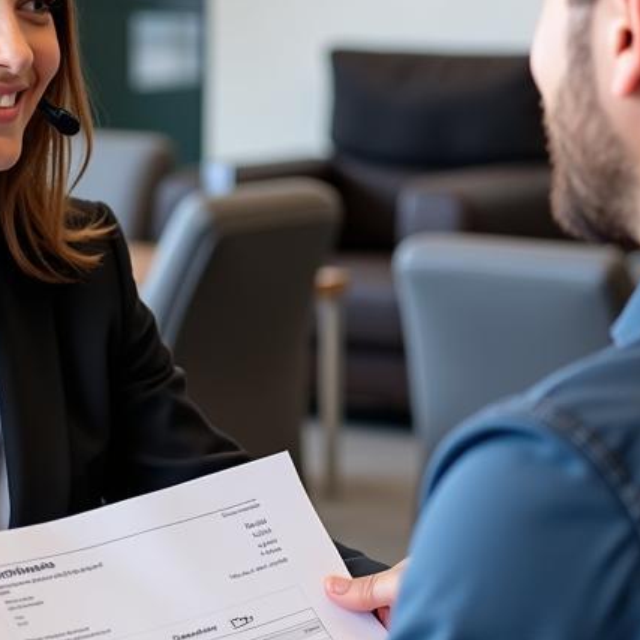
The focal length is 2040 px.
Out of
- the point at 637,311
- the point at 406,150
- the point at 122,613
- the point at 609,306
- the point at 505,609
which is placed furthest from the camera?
the point at 406,150

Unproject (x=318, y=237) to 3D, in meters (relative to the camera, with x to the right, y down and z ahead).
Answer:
(0.00, -0.15, 3.75)

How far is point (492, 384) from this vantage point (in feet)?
12.3

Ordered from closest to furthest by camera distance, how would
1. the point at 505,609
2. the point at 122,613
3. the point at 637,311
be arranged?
the point at 505,609 < the point at 637,311 < the point at 122,613

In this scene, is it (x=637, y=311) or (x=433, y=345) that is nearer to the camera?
(x=637, y=311)

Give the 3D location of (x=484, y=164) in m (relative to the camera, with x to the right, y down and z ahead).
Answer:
(0.53, -0.50, 6.57)

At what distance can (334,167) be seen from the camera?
22.5 ft

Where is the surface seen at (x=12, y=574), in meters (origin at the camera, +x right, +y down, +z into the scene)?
(-0.20, 0.16, 1.31)

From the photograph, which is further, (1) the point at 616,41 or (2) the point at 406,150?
(2) the point at 406,150

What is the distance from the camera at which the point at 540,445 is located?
0.88 m

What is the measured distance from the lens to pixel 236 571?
4.69 ft

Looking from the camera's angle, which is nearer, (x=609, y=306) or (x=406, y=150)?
(x=609, y=306)

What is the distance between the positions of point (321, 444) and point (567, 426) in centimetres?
520

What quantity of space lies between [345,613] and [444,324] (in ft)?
7.58

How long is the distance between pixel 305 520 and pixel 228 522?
0.06 metres

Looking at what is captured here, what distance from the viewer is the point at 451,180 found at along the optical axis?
20.0 feet

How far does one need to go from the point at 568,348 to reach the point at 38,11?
1.97 m

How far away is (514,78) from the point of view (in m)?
6.49

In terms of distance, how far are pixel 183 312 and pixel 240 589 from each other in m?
2.08

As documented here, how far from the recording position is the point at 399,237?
6.47 meters

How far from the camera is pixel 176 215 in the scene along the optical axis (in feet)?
11.5

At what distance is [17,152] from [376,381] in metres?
4.40

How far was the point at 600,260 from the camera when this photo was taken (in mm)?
3489
